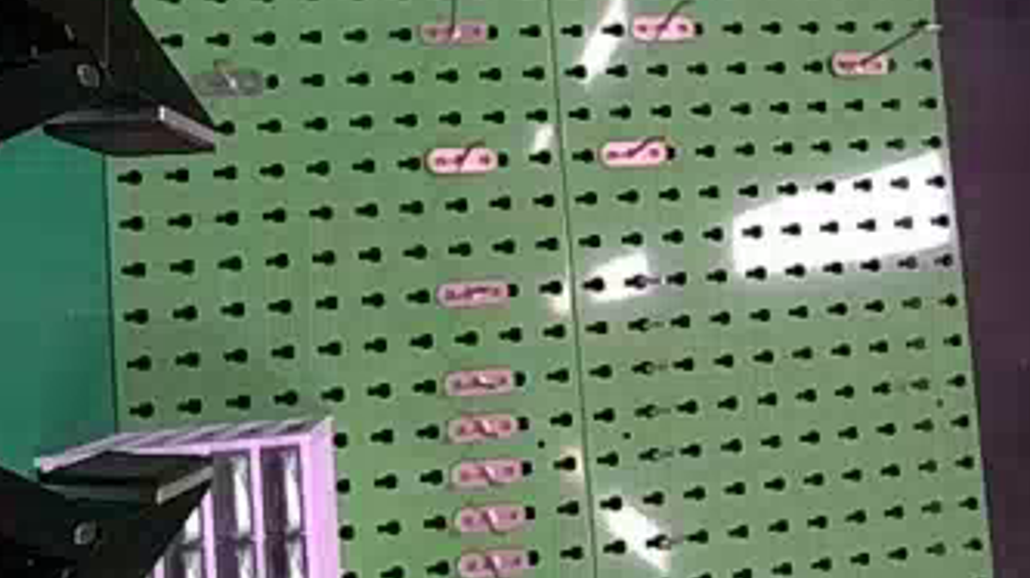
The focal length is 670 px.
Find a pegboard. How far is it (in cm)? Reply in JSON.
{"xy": [672, 267], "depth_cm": 77.6}
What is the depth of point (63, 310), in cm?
61.3
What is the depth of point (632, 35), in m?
0.787
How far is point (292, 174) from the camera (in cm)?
73.0
